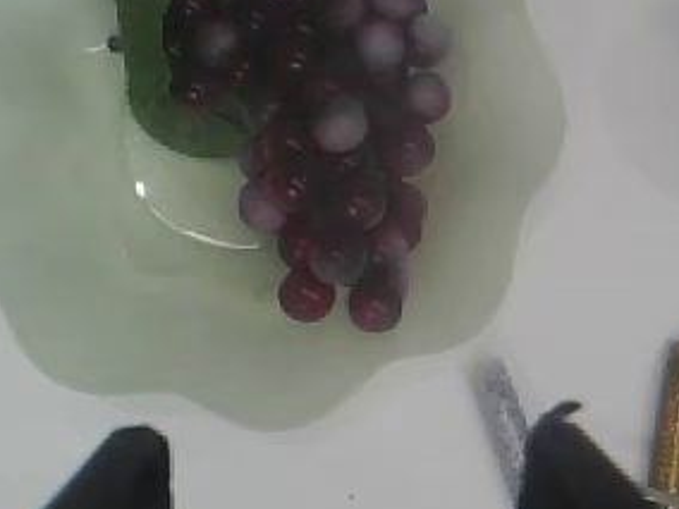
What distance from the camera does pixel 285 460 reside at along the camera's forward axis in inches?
17.04

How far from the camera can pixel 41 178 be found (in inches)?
16.42

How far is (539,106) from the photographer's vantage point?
401mm

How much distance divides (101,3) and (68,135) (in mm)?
49

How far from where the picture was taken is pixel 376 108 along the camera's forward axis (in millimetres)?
384

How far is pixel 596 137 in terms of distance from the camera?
0.461m

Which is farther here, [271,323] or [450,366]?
[450,366]

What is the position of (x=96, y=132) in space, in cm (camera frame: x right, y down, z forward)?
(-9.0, -4.5, 43.5)

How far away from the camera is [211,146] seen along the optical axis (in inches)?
16.68

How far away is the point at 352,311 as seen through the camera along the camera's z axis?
1.259ft

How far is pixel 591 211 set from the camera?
45.7 cm

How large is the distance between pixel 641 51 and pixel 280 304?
0.189 meters

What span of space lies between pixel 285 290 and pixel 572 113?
0.152m

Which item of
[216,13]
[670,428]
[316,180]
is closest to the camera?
[316,180]

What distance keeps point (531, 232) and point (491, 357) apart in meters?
0.051

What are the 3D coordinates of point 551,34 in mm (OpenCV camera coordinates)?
(84, -87, 464)

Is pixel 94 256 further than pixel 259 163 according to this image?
Yes

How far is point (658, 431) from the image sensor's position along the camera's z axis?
447 mm

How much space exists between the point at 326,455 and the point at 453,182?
4.35 inches

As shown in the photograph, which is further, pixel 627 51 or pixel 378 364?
pixel 627 51

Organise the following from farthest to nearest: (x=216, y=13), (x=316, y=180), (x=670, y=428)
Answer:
(x=670, y=428) > (x=216, y=13) > (x=316, y=180)

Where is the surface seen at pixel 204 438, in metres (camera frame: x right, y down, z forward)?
(-0.049, 0.067, 0.431)

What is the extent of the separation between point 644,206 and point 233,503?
19.3cm
